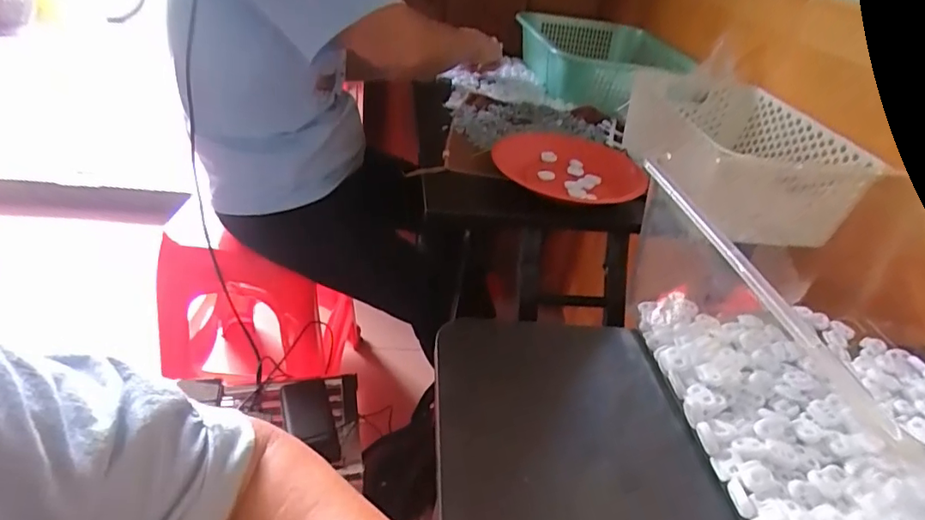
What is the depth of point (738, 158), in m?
0.69
